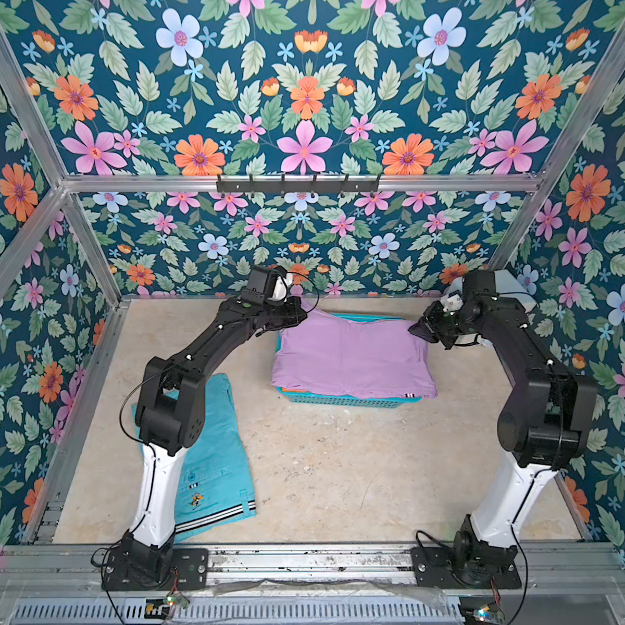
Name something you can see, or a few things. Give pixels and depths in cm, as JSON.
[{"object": "black hook rail", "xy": [251, 186], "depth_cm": 94.3}]
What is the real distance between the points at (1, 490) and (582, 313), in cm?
132.0
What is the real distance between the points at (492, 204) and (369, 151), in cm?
38.5
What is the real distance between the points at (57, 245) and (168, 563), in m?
0.789
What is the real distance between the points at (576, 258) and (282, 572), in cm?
94.0
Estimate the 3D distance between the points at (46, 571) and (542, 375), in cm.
96.0
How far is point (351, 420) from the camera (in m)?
0.960
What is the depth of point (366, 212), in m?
1.041
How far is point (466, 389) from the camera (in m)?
1.011
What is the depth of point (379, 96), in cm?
81.5
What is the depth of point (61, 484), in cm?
87.8
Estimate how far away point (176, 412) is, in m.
0.569
